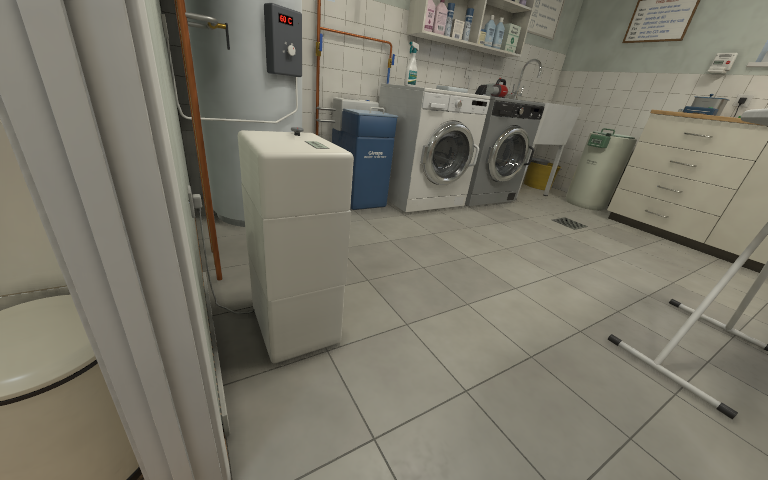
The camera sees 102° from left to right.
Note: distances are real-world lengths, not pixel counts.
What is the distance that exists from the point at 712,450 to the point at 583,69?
3.47 meters

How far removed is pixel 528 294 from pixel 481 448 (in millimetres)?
874

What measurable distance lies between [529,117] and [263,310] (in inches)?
97.89

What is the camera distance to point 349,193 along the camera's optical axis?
2.792 ft

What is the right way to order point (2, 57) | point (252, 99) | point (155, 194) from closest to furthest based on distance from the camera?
point (2, 57) < point (155, 194) < point (252, 99)

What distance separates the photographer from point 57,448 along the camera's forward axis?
1.739 feet

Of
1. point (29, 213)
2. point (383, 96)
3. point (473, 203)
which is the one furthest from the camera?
point (473, 203)

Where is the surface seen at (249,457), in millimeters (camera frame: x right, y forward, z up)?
(-319, 740, -516)

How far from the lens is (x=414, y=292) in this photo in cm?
142.4

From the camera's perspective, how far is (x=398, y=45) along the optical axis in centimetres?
236.4

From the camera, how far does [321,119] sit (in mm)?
2230

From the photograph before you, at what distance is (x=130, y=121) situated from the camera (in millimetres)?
334

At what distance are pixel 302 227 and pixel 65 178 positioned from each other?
20.08 inches

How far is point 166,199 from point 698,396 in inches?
62.79

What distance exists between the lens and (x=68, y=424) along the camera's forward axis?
527mm

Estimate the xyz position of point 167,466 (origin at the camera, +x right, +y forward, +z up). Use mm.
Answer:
(-388, 559, -406)

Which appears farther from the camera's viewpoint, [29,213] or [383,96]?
[383,96]

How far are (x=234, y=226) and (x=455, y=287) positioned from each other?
129.5 cm

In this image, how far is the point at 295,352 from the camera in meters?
1.00

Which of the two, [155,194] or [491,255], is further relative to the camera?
[491,255]

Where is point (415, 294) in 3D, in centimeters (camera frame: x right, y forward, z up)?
(14.3, 141.1, -24.7)

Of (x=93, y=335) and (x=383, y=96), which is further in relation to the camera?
(x=383, y=96)

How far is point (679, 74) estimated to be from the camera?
2589mm
